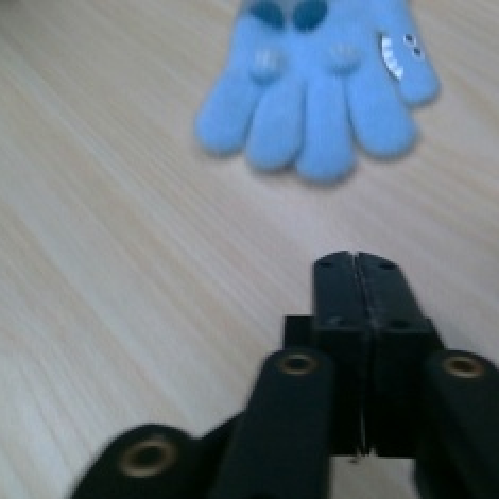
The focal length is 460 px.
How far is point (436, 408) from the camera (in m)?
0.063
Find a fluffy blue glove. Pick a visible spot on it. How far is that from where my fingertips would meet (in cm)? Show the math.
Where the fingertips would meet: at (341, 281), depth ≈ 11.2 cm
Fluffy blue glove: at (330, 71), depth ≈ 17.6 cm
Forward = object depth - fingertip depth = 17.6 - 11.2 = 6.4 cm
Right of the fingertips ≈ 0.1 cm
Down from the fingertips ≈ -7.6 cm
Total distance = √(forward² + right² + down²) = √(6.4² + 0.1² + (-7.6)²) = 9.9 cm
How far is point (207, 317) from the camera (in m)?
0.137
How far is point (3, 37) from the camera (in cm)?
20.5
